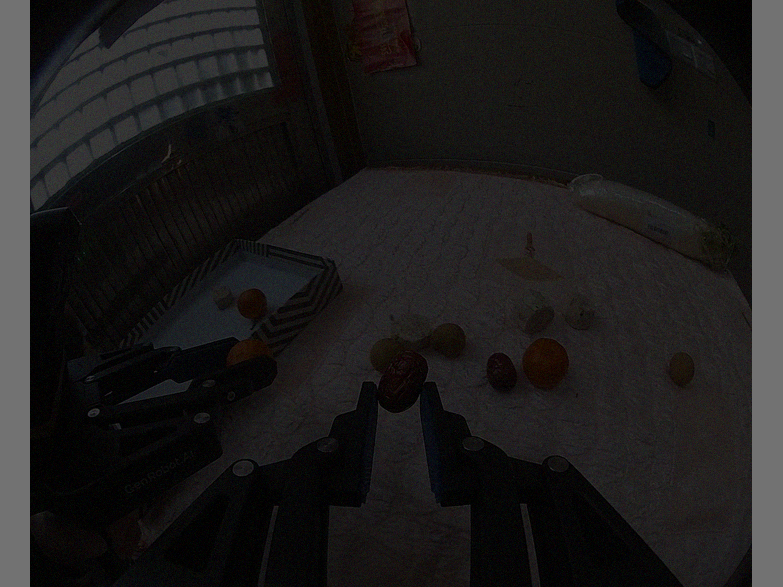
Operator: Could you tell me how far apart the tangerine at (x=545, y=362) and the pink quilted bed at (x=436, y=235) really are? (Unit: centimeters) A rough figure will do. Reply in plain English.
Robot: Roughly 22cm.
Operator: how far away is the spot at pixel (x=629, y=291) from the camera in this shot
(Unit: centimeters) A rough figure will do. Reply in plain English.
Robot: Roughly 22cm from the viewpoint.
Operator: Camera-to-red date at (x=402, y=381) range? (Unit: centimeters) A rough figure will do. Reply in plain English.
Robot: It's about 11cm away.
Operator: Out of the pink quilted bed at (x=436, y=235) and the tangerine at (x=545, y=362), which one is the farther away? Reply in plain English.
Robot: I'd go with the pink quilted bed.
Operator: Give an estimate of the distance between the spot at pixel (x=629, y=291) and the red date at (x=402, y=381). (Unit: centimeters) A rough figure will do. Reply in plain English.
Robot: roughly 28cm
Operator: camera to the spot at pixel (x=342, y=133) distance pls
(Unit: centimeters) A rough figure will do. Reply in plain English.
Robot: About 66cm from the camera.
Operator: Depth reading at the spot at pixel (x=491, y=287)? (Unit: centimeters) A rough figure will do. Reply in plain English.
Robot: 26cm, roughly.
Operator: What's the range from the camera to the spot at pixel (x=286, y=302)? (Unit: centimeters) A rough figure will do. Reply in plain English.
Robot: Estimated at 22cm.
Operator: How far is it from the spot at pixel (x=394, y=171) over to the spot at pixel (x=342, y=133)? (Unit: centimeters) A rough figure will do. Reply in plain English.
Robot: Estimated: 26cm.
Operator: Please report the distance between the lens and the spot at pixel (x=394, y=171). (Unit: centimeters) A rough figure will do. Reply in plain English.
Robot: Depth: 58cm.
